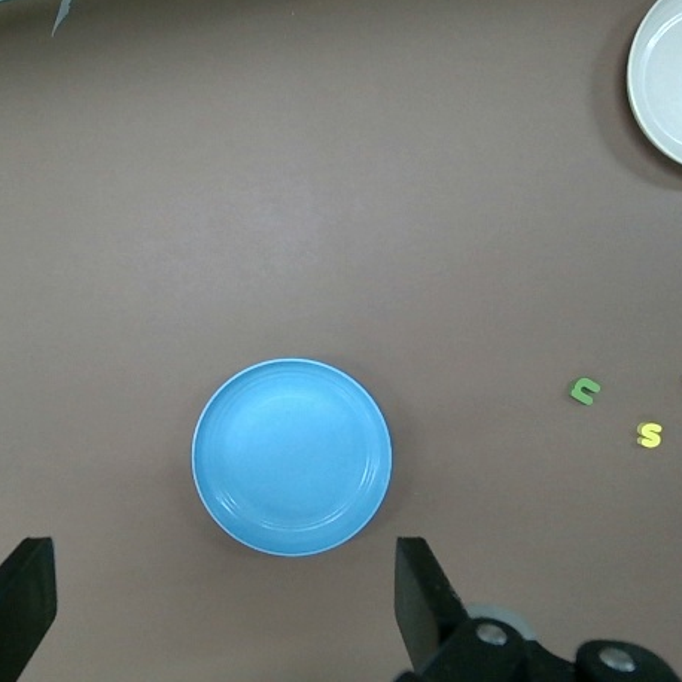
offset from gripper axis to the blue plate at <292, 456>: Right: 4 centimeters, down: 10 centimeters.
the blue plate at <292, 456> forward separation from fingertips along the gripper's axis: 42 centimeters.
